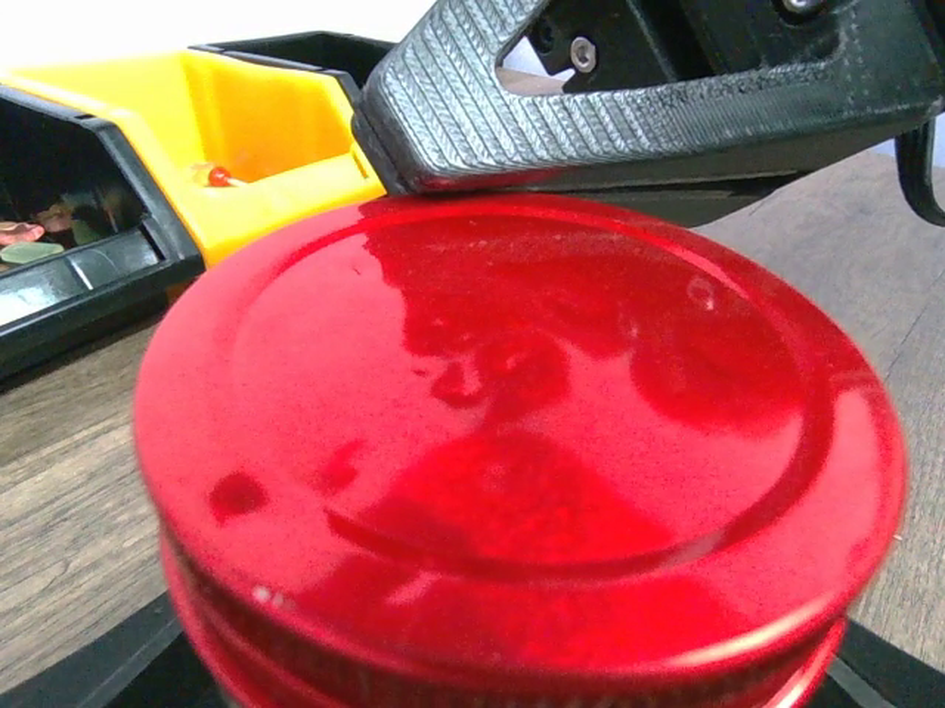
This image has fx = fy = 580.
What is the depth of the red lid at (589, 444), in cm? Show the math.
True size ≈ 6.4 cm
Opposite edges: (140, 459), (900, 435)
Apparent size = √((900 - 140)² + (459 - 435)²) = 760 px
Depth = focal length × true size / apparent size = 580 × 6.4 / 760 = 4.9 cm
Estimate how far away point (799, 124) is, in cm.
8.2
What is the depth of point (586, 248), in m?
0.069
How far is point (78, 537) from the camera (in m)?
0.156
